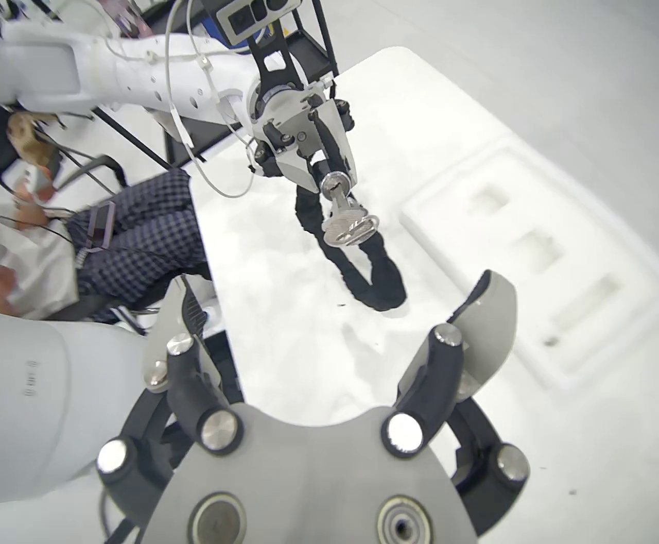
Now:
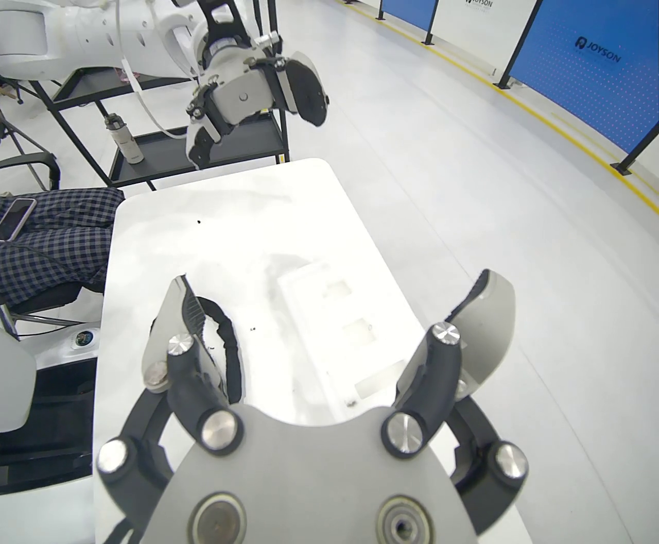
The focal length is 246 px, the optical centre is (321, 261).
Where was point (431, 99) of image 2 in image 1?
out of view
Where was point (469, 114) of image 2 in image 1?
out of view
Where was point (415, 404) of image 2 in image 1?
on the gripper
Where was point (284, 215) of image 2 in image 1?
[373, 130]
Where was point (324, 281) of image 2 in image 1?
[464, 195]
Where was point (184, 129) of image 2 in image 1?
hidden
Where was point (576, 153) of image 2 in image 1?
out of view
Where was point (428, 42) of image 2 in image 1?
out of view
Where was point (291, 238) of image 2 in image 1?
[393, 156]
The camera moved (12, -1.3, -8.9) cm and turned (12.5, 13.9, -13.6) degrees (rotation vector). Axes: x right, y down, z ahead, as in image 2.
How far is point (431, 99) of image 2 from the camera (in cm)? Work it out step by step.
Match in image 1: out of view, so can't triangulate
Estimated depth: about 229.9 cm
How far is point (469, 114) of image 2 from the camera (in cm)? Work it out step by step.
Match in image 1: out of view, so can't triangulate
Estimated depth: about 215.7 cm
